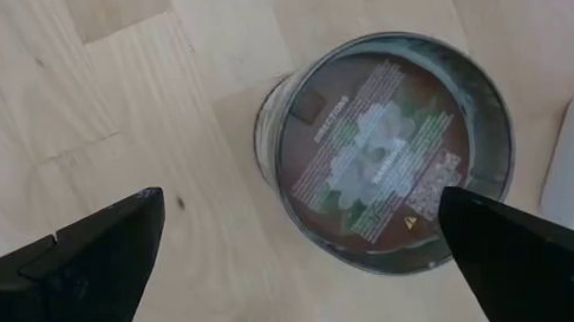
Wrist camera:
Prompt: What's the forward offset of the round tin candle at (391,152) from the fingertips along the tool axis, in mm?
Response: about 25 millimetres

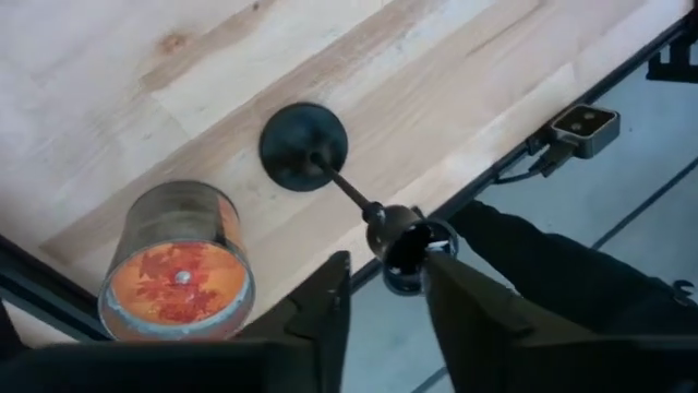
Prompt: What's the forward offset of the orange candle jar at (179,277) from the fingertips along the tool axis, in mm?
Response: about 79 millimetres

